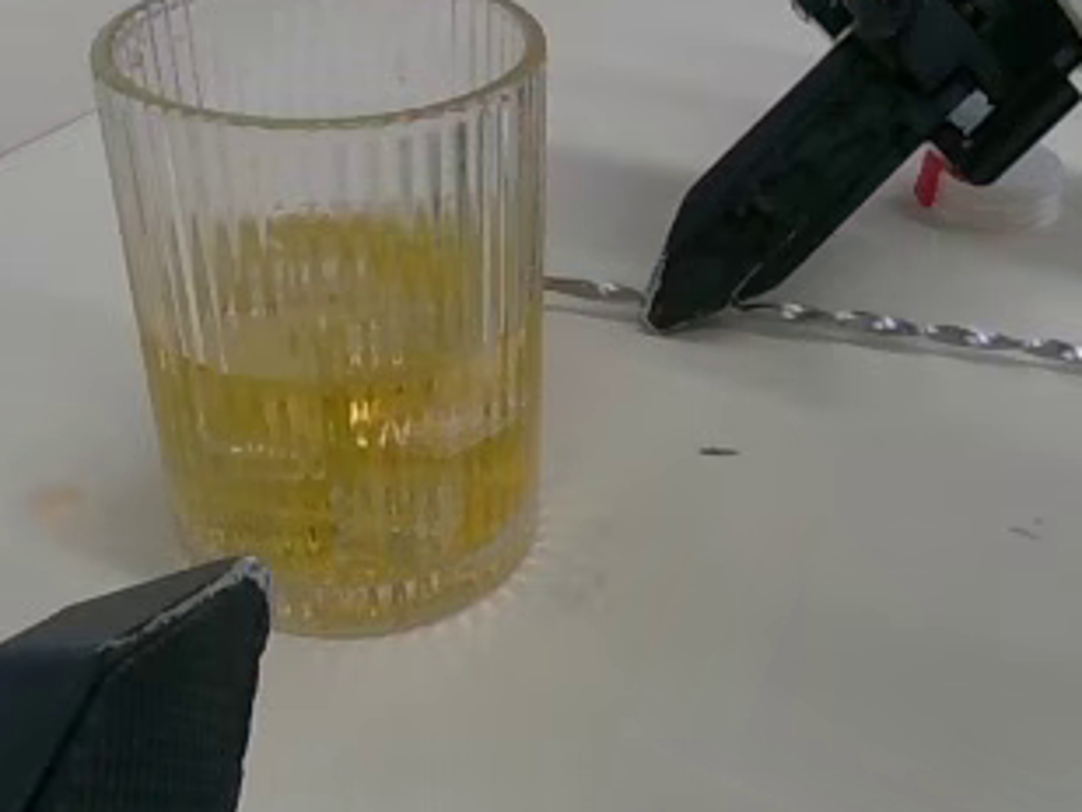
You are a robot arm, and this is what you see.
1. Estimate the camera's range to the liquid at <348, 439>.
Approximately 8.8 in
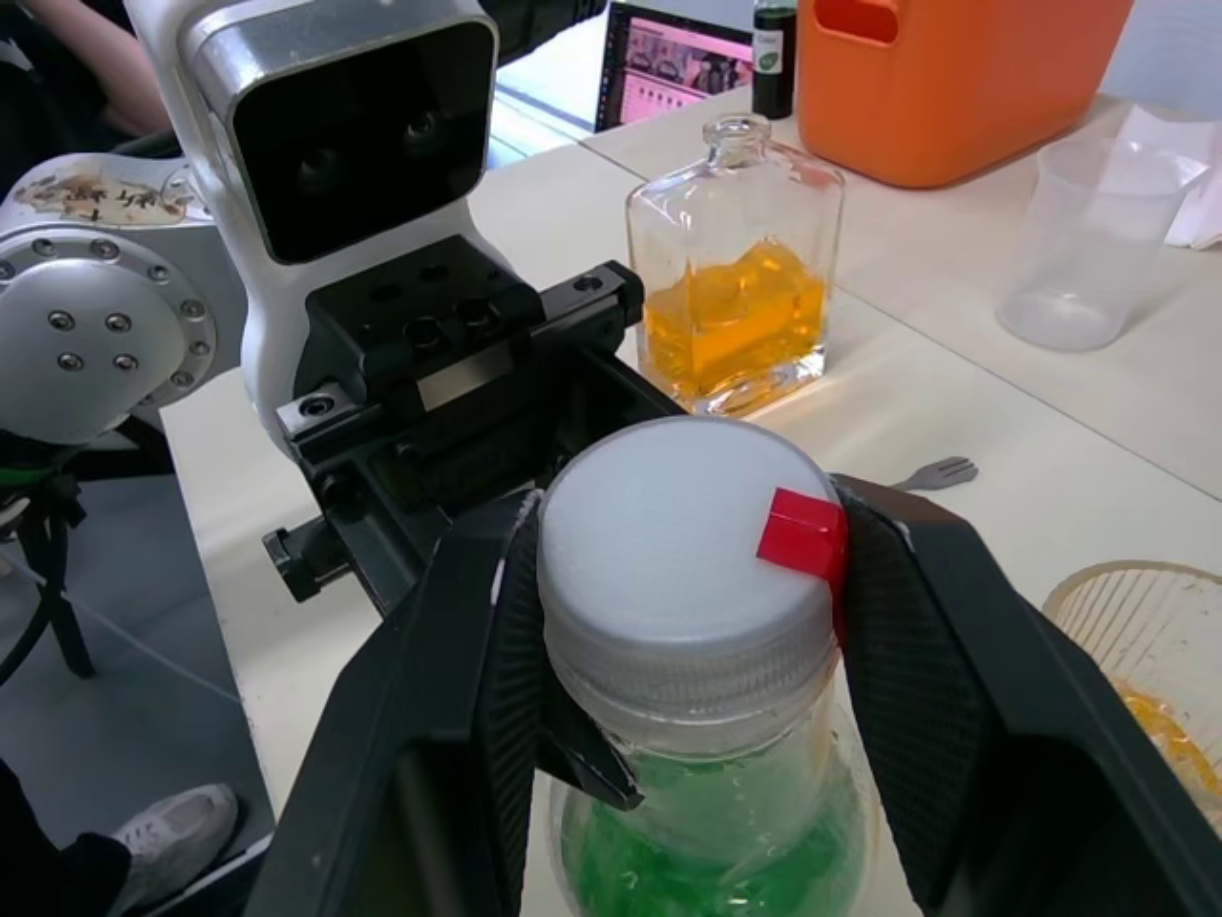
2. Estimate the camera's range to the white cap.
Approximately 3.0 in
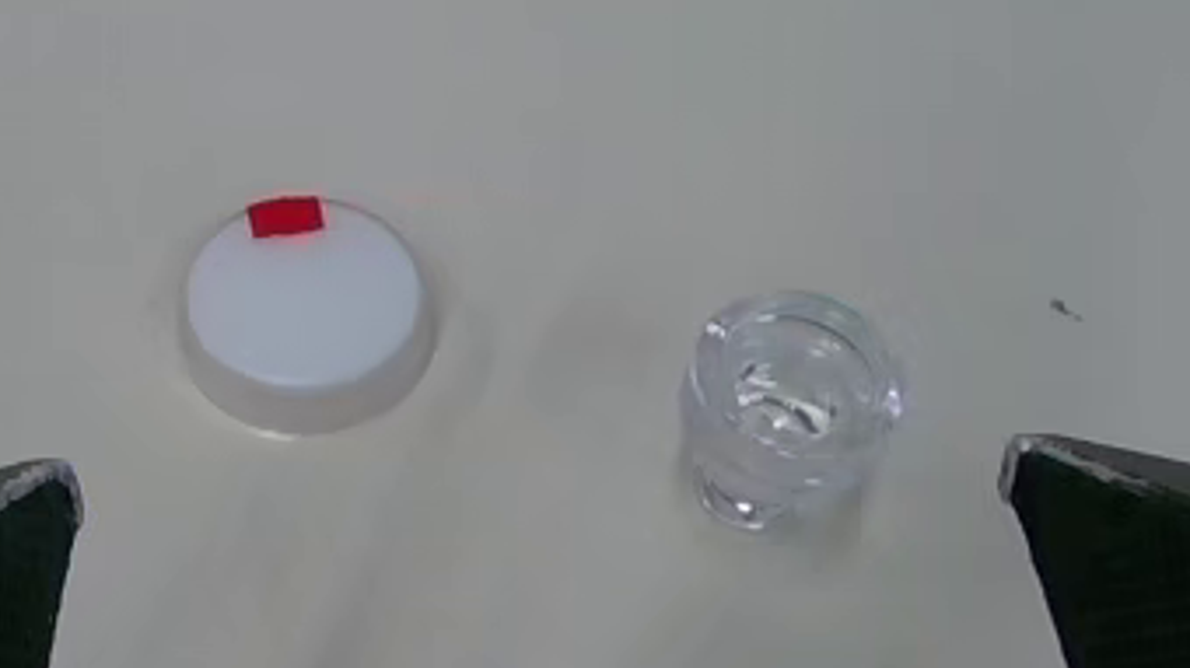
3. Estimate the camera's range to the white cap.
Approximately 8.1 in
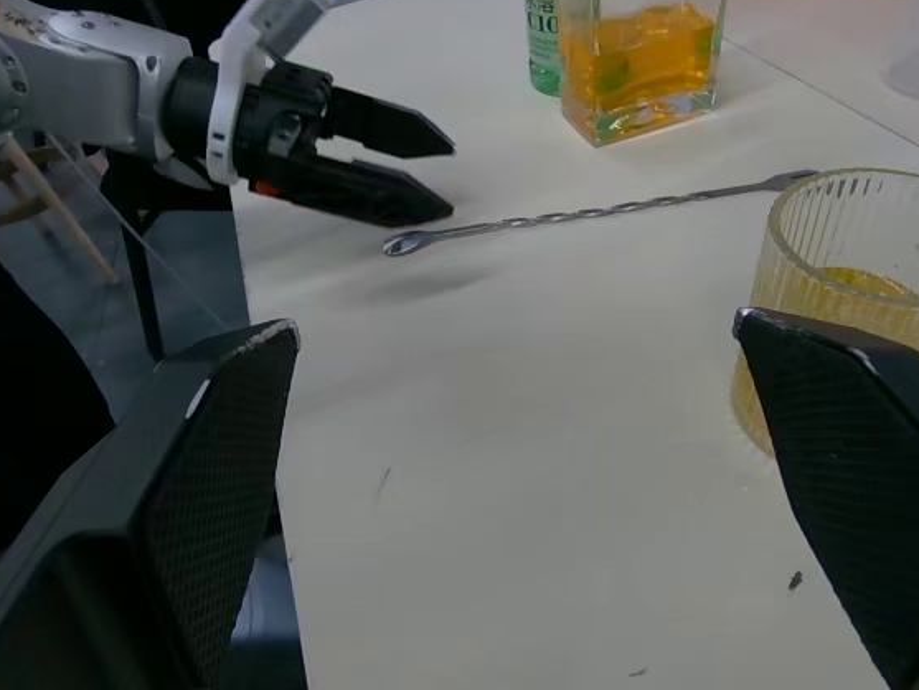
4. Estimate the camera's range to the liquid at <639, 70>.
Approximately 15.7 in
